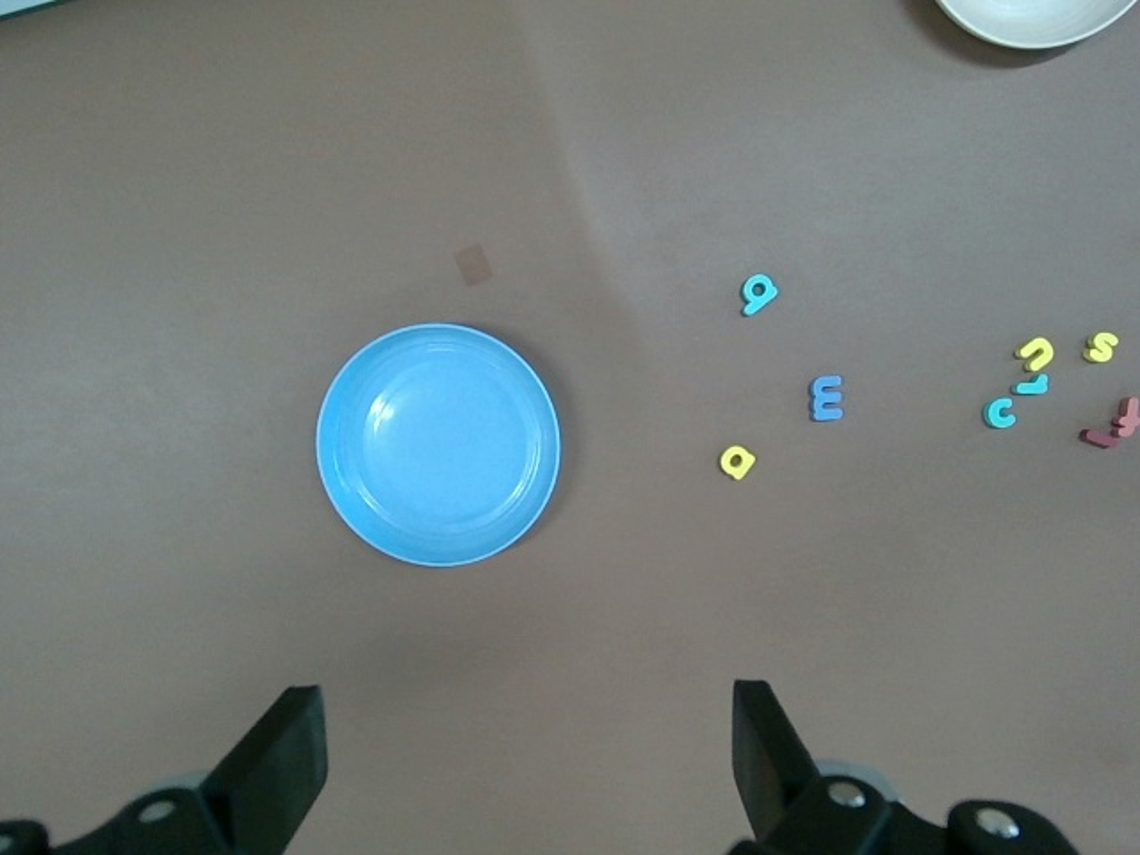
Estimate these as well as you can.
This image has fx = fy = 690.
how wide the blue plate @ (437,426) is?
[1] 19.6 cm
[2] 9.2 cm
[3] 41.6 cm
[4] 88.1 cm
1
